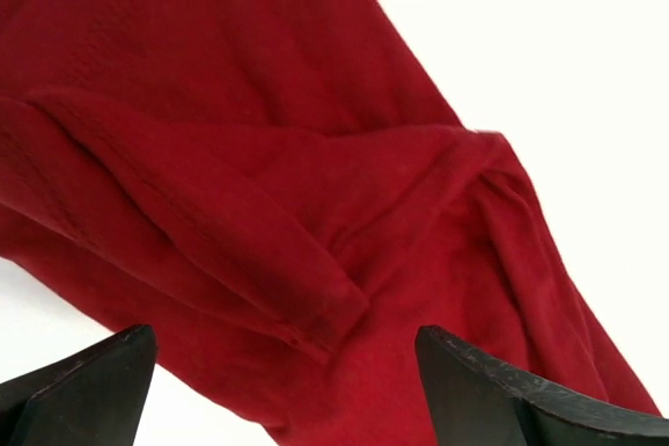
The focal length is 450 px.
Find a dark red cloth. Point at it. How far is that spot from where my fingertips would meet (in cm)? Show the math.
Where the fingertips would meet: at (284, 334), depth ≈ 14.9 cm
Dark red cloth: at (248, 178), depth ≈ 14.9 cm
Ahead = object depth − fingertip depth = 14.9 − 14.9 = 0.0 cm
Right of the fingertips ≈ -1.2 cm
Down from the fingertips ≈ -5.1 cm
Distance = √(ahead² + right² + down²) = √(0.0² + (-1.2)² + (-5.1)²) = 5.2 cm
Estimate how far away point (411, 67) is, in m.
0.17
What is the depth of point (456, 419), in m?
0.11
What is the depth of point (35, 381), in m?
0.09
